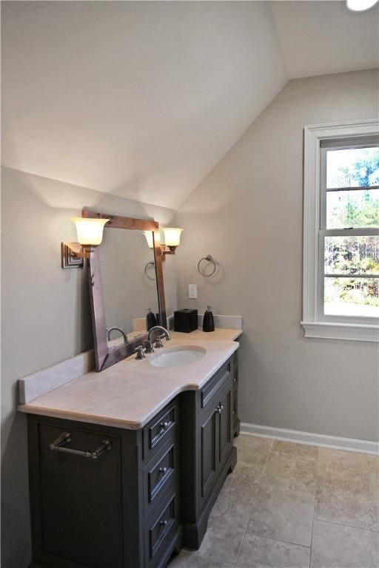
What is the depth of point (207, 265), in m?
3.15
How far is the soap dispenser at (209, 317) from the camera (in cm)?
304.3
